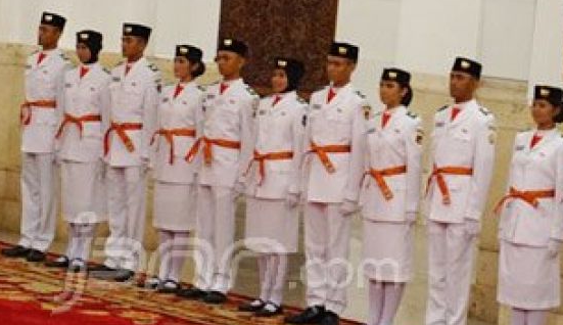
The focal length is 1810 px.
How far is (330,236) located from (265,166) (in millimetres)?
707

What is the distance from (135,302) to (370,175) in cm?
191

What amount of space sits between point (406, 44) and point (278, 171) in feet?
13.5

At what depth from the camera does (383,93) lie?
1209 centimetres

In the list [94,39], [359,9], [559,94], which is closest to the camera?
[559,94]

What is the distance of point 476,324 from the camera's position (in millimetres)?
13176

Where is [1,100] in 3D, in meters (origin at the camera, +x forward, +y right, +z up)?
(15.52, -2.41, 0.53)

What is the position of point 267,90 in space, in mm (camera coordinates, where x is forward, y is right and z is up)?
(18541, -146, 738)

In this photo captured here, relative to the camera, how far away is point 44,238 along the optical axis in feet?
46.7

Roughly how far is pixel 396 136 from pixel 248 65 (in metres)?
6.72

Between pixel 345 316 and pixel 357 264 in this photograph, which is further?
pixel 357 264

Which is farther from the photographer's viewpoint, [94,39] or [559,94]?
[94,39]

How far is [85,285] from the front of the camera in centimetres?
1318

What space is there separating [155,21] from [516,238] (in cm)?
490

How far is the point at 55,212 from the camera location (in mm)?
14540

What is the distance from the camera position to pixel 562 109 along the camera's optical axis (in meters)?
11.5

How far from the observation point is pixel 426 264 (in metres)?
15.8

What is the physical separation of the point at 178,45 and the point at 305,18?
158 inches

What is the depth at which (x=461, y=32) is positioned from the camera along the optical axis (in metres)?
16.2

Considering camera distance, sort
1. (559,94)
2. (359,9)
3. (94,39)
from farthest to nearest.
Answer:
1. (359,9)
2. (94,39)
3. (559,94)

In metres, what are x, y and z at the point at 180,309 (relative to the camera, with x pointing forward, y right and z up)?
(12.48, -0.70, -1.01)

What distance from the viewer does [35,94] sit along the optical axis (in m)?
14.2

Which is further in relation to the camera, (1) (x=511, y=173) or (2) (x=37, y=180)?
(2) (x=37, y=180)
